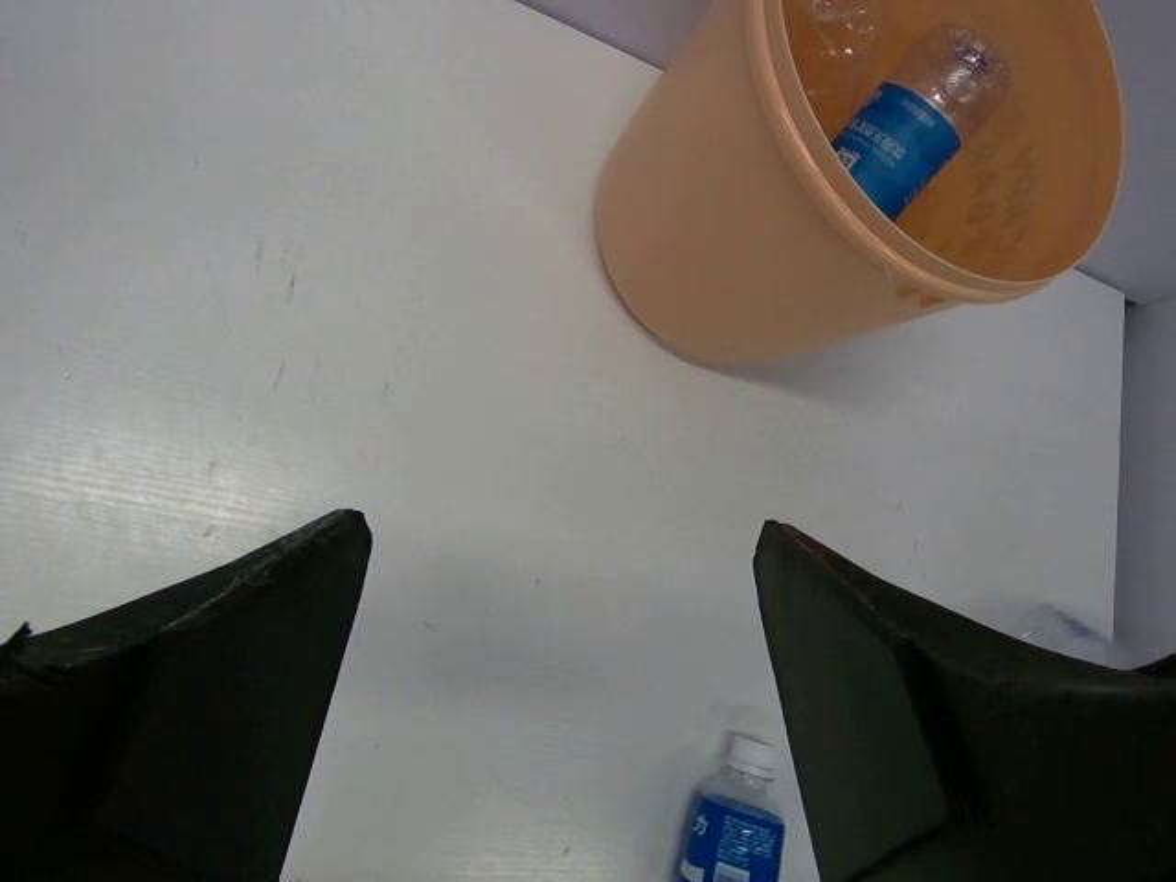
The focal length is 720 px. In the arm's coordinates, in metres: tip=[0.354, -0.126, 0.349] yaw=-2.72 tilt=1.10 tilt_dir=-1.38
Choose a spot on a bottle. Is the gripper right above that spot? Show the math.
Bottle: pixel (949, 83)
Going straight down, the gripper lands at: (362, 555)
Offset right in the picture ~ 0.287 m
Offset up in the picture ~ 0.274 m
Picture right, in the arm's axes = (cos(yaw), sin(yaw)) = (cos(-2.72), sin(-2.72)) = (-0.912, -0.409)
Picture up, in the arm's axes = (-sin(yaw), cos(yaw)) = (0.409, -0.912)
Move = offset right * picture right + offset up * picture up = 0.287 * (-0.912, -0.409) + 0.274 * (0.409, -0.912) = (-0.150, -0.367) m
Goal = tip + move = (0.354, -0.126) + (-0.150, -0.367) = (0.204, -0.493) m
Length of the move = sqrt((-0.150)**2 + (-0.367)**2) = 0.396 m
Lined up (within 0.02 m)? 0.396 >= 0.02, so no
